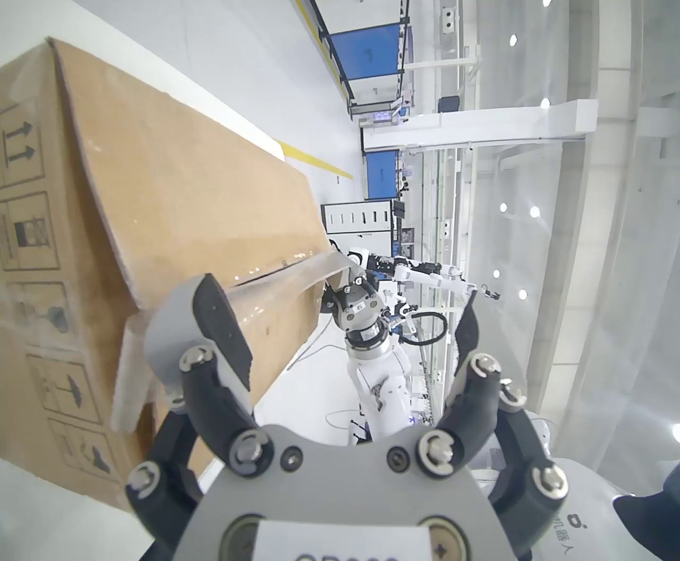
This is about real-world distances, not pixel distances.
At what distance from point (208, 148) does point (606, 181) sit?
7.514 meters

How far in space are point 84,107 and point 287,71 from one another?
2703 mm

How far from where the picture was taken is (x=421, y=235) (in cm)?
763.7

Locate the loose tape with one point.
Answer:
[287, 273]

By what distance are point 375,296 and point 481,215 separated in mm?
7785

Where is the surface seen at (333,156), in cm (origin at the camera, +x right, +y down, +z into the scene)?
(-19.4, -181.9, 369.9)

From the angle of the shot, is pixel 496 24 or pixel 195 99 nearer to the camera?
pixel 195 99

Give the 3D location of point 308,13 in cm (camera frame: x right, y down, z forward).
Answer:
(-41.6, -284.5, 252.1)

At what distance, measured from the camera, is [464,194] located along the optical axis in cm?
694.9

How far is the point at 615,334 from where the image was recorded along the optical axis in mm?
4818

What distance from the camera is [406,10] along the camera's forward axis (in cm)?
258.4

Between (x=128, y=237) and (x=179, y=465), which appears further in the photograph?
(x=128, y=237)

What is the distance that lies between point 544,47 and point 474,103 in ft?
5.652

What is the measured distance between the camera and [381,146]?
6119mm

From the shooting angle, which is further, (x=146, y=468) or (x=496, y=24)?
(x=496, y=24)

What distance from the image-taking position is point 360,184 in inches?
239.19

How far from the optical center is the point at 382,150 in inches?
248.86

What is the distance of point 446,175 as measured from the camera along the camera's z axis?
23.114 feet
